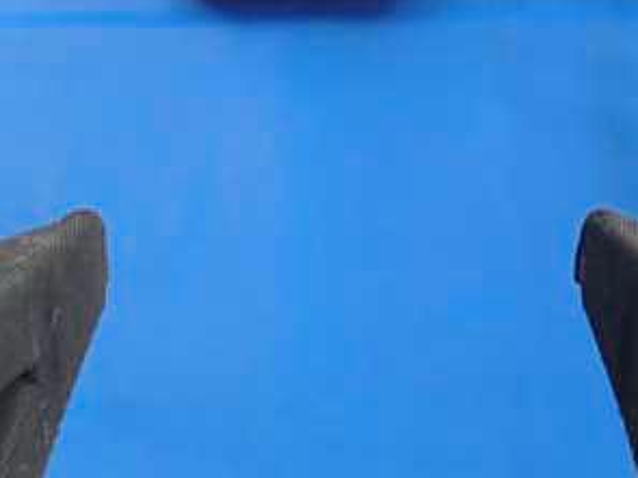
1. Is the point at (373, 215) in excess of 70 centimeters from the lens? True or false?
false
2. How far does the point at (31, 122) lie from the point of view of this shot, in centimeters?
56.7 centimeters
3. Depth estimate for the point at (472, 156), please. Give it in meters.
0.557 meters
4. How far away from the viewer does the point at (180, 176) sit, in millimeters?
548 millimeters
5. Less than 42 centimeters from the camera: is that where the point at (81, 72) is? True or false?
false
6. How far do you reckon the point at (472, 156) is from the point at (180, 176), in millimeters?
118 millimeters
